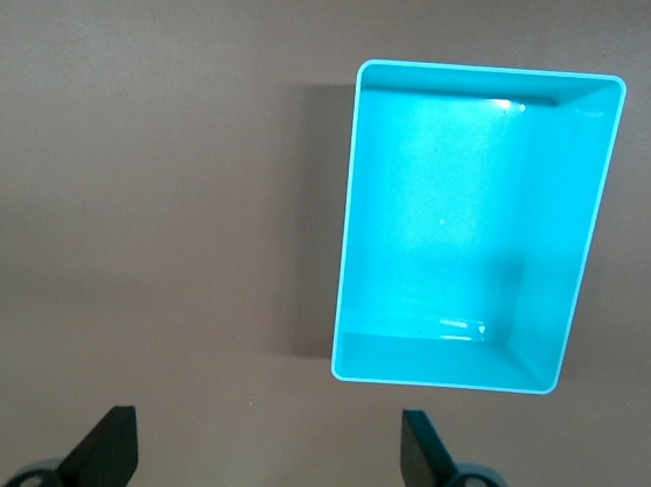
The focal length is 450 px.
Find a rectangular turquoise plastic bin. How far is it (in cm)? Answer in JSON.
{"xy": [480, 163], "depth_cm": 51.5}
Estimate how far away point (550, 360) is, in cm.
46.5
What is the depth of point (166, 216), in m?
0.544
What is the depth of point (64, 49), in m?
0.500
